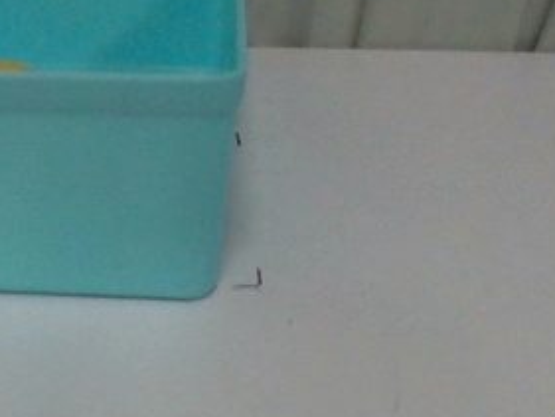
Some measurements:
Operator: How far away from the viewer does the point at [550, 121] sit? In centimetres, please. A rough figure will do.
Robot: 59
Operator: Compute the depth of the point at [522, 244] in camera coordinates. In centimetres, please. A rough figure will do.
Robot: 45
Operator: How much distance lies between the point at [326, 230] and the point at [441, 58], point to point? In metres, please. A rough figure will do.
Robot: 0.30
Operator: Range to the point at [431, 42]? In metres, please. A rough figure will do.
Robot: 0.70
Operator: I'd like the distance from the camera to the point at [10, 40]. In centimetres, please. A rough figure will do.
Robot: 57
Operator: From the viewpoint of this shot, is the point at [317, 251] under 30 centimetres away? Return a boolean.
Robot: False
